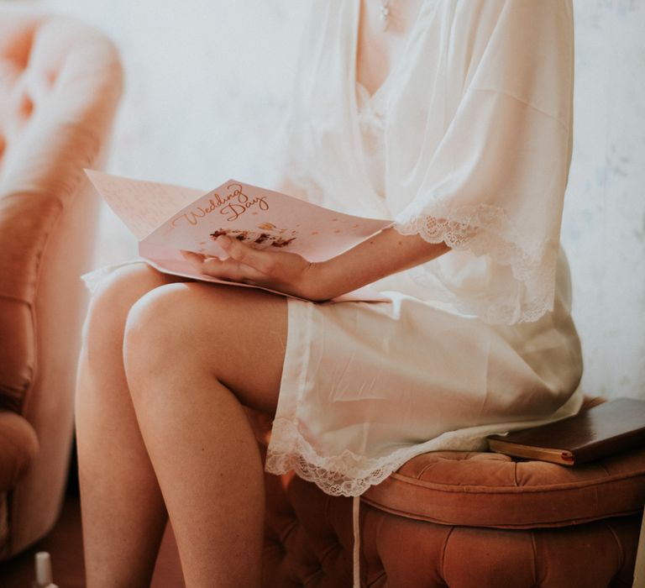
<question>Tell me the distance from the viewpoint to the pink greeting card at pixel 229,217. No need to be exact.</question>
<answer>Approximately 1170 millimeters</answer>
